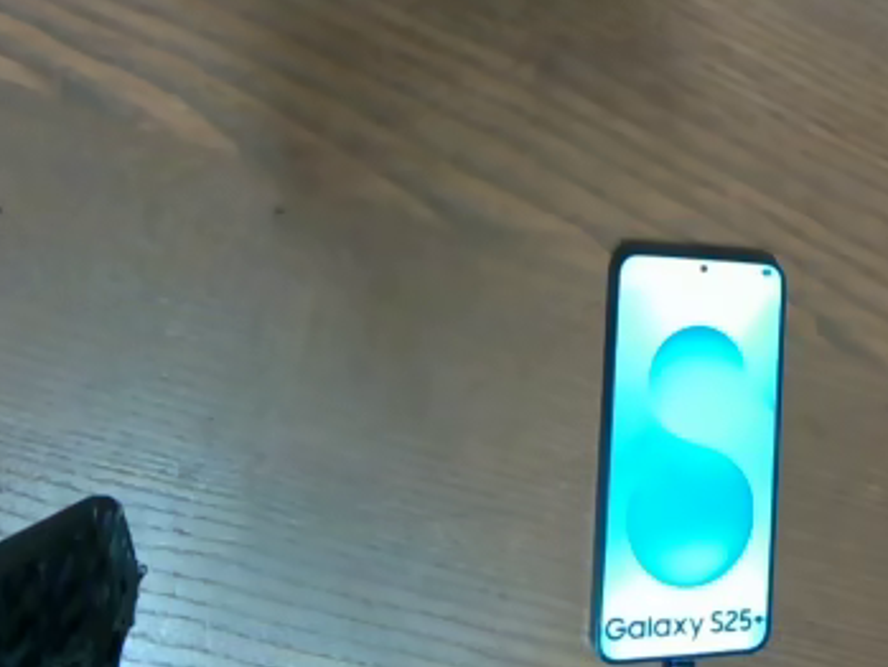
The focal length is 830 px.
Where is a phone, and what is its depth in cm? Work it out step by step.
Location: (695, 294)
Edge pixels: (679, 659), (699, 247)
Size in the image = √((699 - 679)² + (659 - 247)²) = 412 px
Actual size ≈ 15.9 cm
Distance from the camera = focal length · actual size / size in the image = 830 · 15.9 / 412 = 32.0 cm
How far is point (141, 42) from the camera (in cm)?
27.5
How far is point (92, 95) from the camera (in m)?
0.270
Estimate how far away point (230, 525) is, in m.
0.277
